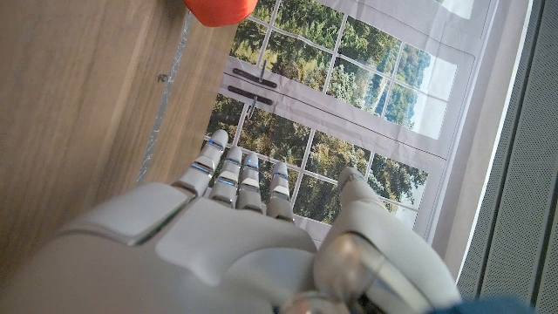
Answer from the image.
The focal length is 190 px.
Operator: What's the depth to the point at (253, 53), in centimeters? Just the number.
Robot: 53.8
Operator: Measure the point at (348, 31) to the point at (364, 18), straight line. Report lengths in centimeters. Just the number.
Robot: 6.4
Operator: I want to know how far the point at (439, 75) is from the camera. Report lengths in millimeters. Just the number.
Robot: 617
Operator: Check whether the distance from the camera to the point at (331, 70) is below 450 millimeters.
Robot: No.
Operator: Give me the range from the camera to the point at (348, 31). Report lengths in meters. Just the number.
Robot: 0.576
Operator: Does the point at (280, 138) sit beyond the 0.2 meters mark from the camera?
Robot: Yes.
